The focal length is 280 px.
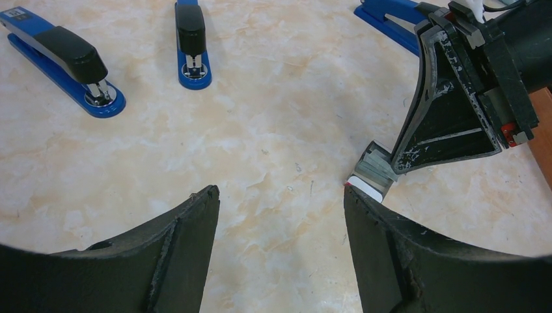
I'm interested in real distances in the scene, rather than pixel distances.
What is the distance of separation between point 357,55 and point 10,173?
1.347ft

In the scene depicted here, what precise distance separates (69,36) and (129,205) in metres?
0.157

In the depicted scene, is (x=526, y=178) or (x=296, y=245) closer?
(x=296, y=245)

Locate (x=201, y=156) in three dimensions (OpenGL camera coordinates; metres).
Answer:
(-0.078, 0.000, -0.276)

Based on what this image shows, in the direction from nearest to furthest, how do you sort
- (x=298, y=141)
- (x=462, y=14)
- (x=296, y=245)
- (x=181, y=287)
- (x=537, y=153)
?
(x=181, y=287)
(x=462, y=14)
(x=296, y=245)
(x=298, y=141)
(x=537, y=153)

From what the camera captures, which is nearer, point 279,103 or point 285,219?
point 285,219

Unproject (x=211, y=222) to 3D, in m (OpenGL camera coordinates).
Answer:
(-0.033, -0.032, -0.135)

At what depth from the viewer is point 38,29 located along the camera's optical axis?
25.5 cm

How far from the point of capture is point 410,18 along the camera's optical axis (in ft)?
1.345

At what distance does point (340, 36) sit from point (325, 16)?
0.155 feet

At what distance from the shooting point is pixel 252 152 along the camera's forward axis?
289 millimetres

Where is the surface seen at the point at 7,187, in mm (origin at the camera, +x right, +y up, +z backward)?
(-225, -25, -230)

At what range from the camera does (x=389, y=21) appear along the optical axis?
446 mm

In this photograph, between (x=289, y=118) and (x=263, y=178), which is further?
(x=289, y=118)

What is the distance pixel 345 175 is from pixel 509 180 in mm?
212

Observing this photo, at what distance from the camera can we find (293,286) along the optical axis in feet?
0.760

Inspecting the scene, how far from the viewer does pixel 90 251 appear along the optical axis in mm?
68

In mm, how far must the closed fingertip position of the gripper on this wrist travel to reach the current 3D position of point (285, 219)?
117

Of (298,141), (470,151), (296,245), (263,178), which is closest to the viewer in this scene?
(470,151)

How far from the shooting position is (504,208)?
312mm

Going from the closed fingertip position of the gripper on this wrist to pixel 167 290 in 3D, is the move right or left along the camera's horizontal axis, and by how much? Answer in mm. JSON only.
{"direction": "left", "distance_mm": 33}

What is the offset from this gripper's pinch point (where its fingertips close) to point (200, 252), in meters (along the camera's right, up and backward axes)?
(-0.033, -0.020, 0.034)

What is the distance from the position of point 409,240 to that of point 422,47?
18.1 centimetres

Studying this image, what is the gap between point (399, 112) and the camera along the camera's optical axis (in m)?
0.359

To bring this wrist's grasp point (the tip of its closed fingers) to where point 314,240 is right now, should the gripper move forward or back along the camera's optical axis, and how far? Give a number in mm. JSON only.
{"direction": "forward", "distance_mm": 105}

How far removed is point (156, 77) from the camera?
0.316 m

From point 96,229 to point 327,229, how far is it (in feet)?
0.645
